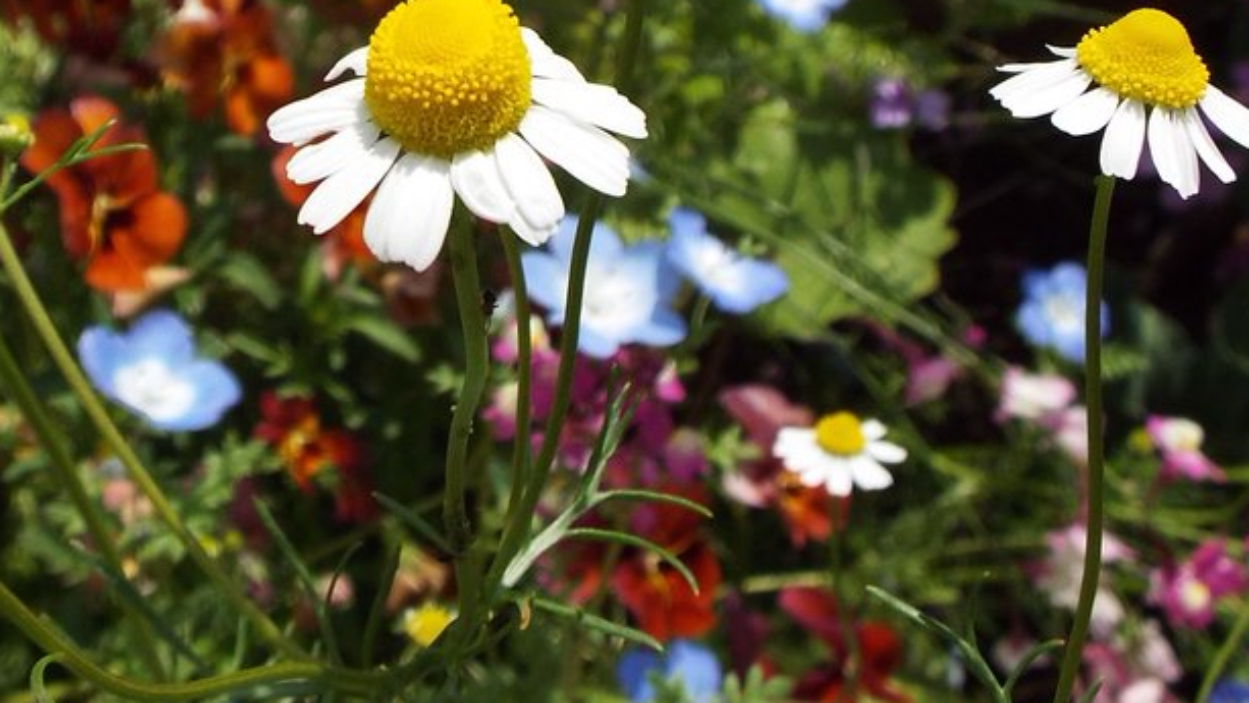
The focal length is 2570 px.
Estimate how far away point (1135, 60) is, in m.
0.169
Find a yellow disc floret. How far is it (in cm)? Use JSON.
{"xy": [449, 72], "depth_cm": 15.4}
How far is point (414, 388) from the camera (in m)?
0.299
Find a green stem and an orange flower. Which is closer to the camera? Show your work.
Green stem: at (1093, 479), depth ≈ 16.0 cm
Orange flower: at (106, 196), depth ≈ 25.9 cm
Compare the depths: 16.0 < 25.9
Closer: green stem
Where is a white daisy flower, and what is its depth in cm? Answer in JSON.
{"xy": [451, 125], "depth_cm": 15.6}
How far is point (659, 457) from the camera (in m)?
0.280
